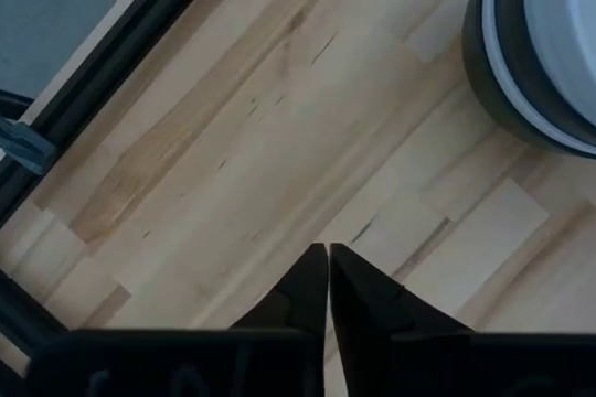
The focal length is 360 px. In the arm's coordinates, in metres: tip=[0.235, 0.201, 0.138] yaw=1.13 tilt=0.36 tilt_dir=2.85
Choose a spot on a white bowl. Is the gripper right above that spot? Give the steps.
White bowl: at (591, 33)
Spot straight below the gripper: (327, 229)
Gap right in the image ≈ 0.089 m
Gap up in the image ≈ 0.076 m
Image right, in the arm's axes = (cos(yaw), sin(yaw)) = (cos(1.13), sin(1.13)) = (0.427, 0.904)
Image up, in the arm's axes = (-sin(yaw), cos(yaw)) = (-0.904, 0.427)
Move = gap right × image right + gap up × image up = 0.089 × (0.427, 0.904) + 0.076 × (-0.904, 0.427) = (-0.031, 0.113) m
Goal = tip + move = (0.235, 0.201) + (-0.031, 0.113) = (0.204, 0.314) m
Length of the move = √((-0.031)² + 0.113²) = 0.117 m
Lined up (within 0.02 m)? 0.117 ≥ 0.02, so no
